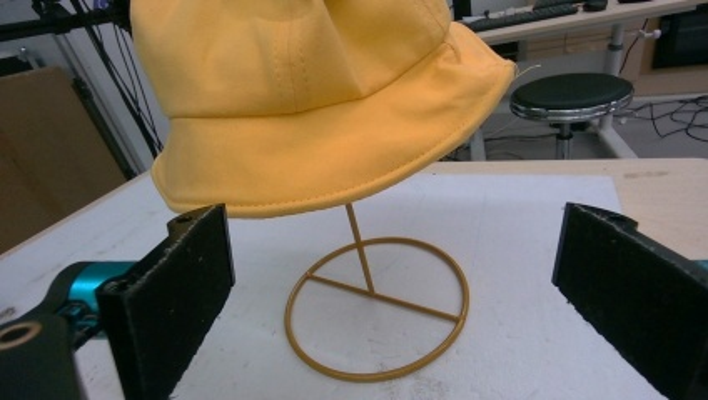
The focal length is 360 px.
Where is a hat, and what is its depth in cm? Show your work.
Position in the image: (318, 92)
Opposite edges: (162, 109), (493, 109)
Apparent size = 493 - 162 = 331 px
Real size ≈ 15.0 cm
Depth = focal length * real size / apparent size = 360 * 15.0 / 331 = 16.3 cm
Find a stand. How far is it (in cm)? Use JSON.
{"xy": [376, 307], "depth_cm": 30.5}
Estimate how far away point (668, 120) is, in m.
1.742
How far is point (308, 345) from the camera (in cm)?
28.6
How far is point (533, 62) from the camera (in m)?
1.663
